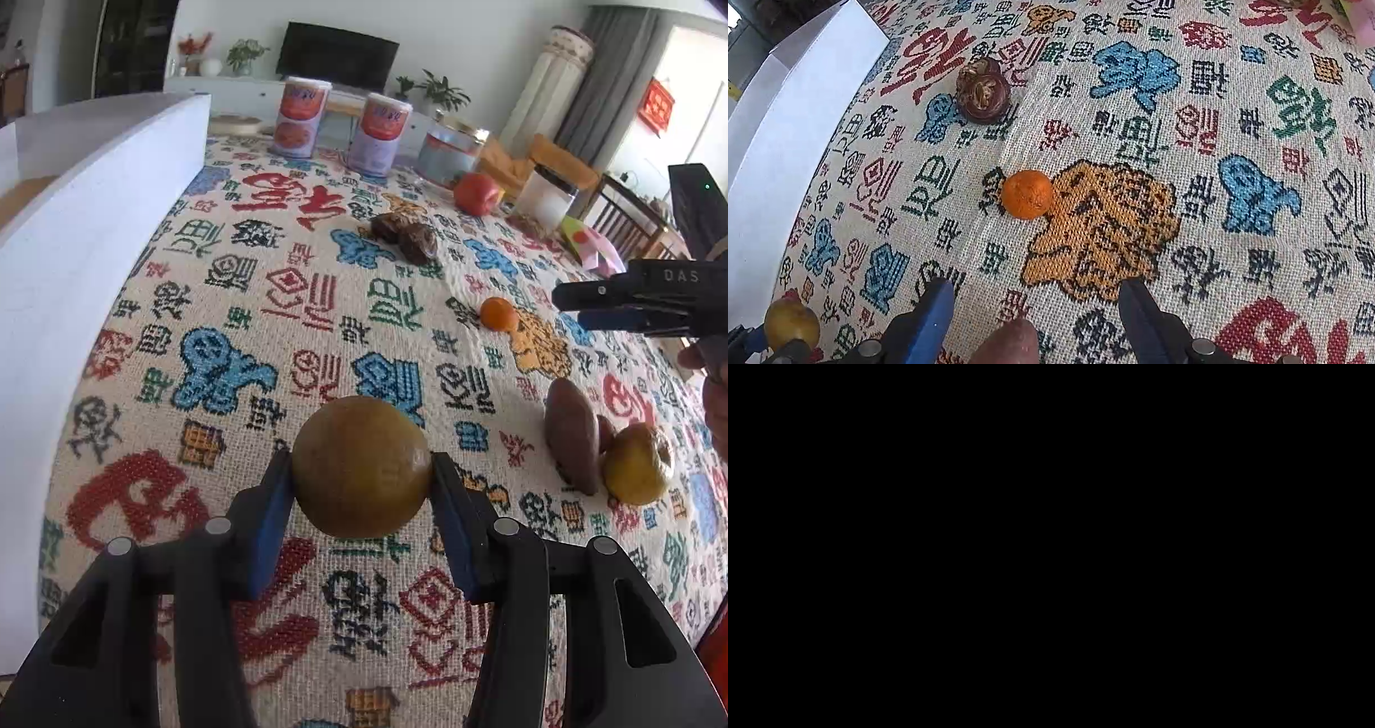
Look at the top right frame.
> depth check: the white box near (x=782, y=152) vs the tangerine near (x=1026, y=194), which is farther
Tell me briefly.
The white box is the more distant one.
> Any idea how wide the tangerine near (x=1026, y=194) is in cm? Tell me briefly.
Around 3.5 centimeters across.
